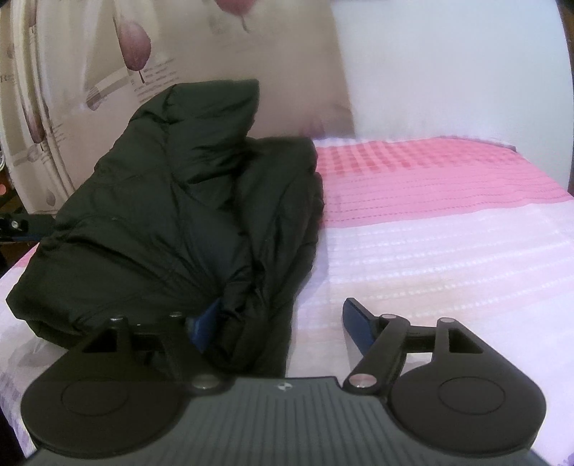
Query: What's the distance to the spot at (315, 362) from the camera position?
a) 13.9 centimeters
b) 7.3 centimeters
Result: a
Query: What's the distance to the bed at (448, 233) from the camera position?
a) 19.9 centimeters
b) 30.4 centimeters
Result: a
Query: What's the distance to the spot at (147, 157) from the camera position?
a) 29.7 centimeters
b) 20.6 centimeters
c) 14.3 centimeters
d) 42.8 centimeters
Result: b
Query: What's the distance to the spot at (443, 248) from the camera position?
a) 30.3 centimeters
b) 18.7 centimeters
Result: b
